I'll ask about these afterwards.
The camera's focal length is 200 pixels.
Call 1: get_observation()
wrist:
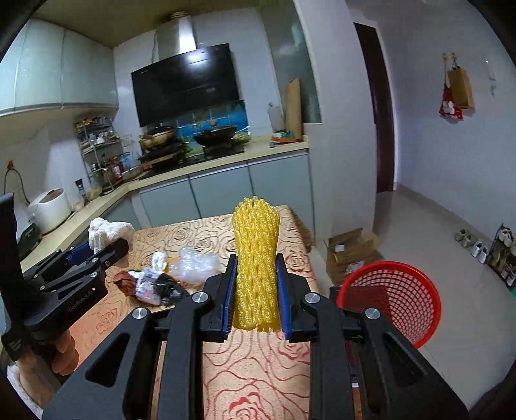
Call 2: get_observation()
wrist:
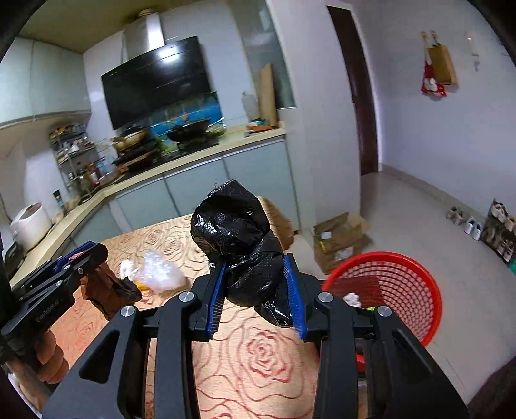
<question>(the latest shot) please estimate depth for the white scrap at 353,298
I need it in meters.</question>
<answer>0.31 m</answer>
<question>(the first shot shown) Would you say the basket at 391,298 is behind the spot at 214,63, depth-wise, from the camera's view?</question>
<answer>Nope</answer>
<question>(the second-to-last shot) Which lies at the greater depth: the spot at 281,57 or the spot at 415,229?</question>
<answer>The spot at 415,229</answer>
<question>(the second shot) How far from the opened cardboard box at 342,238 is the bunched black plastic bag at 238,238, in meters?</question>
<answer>1.00 m</answer>
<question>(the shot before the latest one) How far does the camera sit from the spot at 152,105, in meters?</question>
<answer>1.25 m</answer>
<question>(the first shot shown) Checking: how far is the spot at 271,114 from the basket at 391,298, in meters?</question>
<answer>1.53 m</answer>
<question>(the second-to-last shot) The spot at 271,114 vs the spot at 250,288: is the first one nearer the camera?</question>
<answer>Nope</answer>
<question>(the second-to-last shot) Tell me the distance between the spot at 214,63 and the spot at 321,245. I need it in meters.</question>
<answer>1.59 m</answer>
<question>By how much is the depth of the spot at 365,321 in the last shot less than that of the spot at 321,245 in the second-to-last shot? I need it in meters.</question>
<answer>1.26 m</answer>
